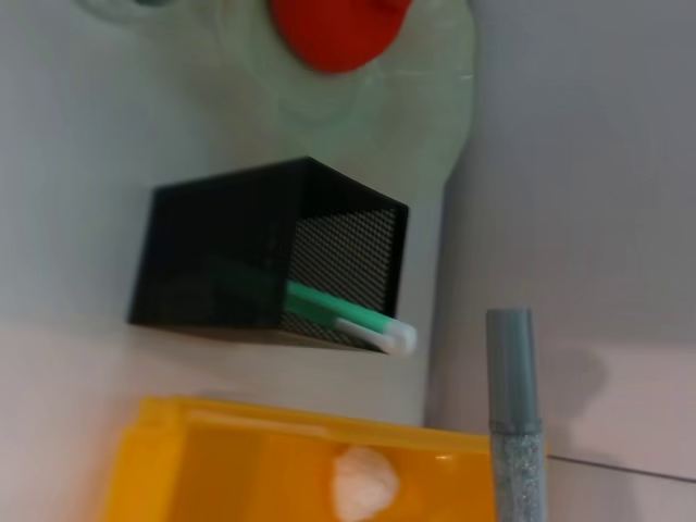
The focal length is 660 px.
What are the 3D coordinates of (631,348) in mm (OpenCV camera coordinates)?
(177, 55, 427)

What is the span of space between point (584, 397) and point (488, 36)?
0.972ft

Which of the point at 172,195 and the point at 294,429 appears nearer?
the point at 294,429

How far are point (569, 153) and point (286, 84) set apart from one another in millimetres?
213

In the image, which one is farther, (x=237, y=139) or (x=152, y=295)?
(x=237, y=139)

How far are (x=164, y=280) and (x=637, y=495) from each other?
1.027 ft

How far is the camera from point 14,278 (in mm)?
284

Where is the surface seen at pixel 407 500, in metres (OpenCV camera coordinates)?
(0.033, 0.152, 0.423)

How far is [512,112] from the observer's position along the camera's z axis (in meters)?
0.516

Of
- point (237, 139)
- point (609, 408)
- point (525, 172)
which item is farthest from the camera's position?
point (525, 172)

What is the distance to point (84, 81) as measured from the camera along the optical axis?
0.310m

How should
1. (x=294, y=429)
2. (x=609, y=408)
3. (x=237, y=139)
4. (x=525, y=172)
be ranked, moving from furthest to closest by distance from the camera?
1. (x=525, y=172)
2. (x=609, y=408)
3. (x=237, y=139)
4. (x=294, y=429)

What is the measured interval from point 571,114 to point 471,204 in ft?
0.327

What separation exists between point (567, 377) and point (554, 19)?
0.269 meters

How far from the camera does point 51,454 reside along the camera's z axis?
293 millimetres

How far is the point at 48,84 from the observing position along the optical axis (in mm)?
297

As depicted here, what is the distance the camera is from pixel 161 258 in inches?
12.35

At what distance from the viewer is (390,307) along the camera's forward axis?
1.000 feet

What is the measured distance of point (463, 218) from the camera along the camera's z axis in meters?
0.530

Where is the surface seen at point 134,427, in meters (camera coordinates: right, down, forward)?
(-0.095, 0.071, 0.284)

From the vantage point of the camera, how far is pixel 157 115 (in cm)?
33.7

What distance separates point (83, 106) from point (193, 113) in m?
0.060

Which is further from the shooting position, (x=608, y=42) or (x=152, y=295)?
(x=608, y=42)
